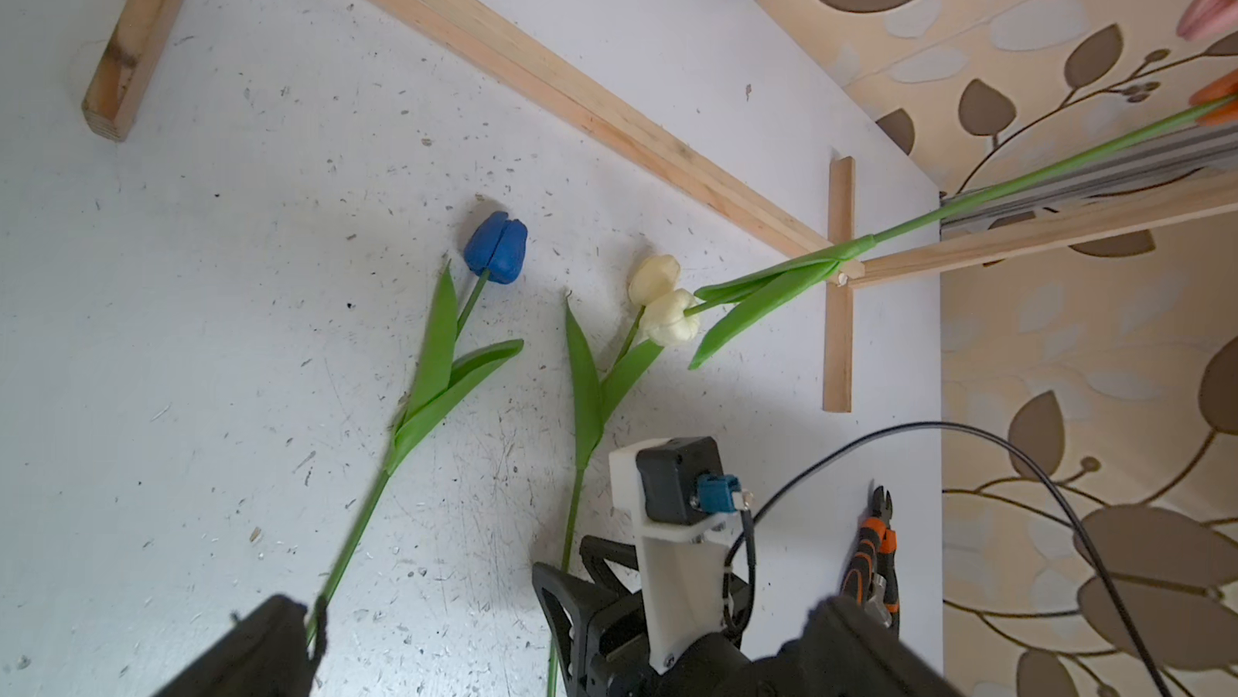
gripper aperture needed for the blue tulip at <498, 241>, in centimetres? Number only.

3.5

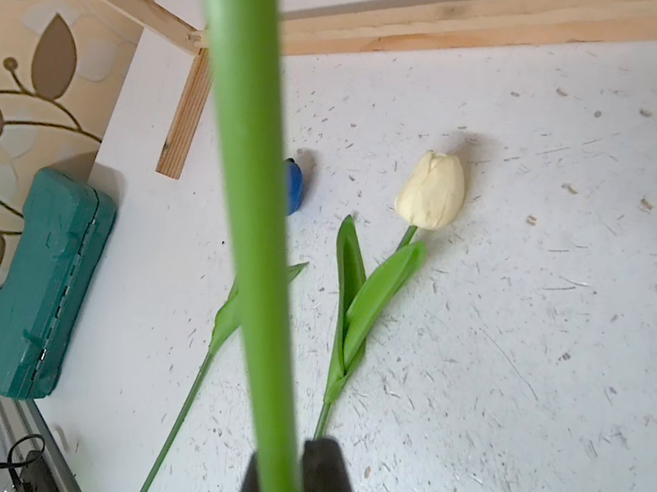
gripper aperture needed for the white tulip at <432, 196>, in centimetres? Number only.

3.2

